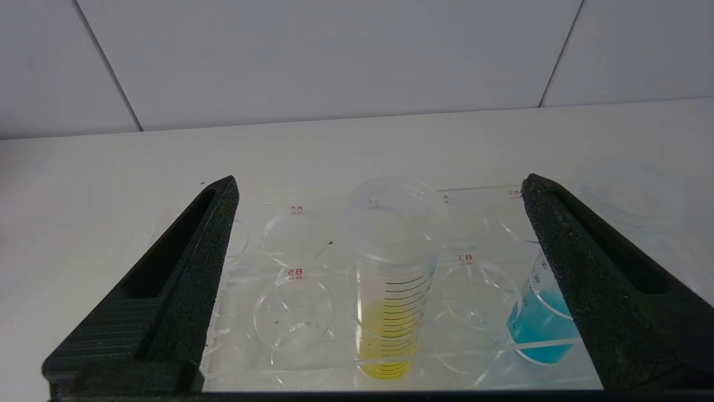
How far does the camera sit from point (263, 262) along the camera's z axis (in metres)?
0.241

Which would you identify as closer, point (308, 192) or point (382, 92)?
point (308, 192)

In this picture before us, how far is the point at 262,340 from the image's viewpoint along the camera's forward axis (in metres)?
0.203

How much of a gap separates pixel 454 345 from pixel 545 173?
0.174 meters

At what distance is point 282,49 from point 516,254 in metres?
0.243

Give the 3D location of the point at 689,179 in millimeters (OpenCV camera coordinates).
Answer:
(273, -15, 289)

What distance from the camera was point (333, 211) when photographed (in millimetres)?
273

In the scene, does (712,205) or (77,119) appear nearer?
(712,205)

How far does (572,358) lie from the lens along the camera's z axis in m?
0.193

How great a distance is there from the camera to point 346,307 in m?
0.217

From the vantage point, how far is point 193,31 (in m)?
0.286

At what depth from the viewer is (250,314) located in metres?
0.214

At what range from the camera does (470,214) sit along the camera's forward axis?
267 millimetres

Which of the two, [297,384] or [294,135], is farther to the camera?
[294,135]

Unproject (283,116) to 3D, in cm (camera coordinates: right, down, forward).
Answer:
(-6.8, -7.9, 34.8)

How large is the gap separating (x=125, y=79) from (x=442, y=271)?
1.005 feet

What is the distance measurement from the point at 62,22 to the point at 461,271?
0.349m

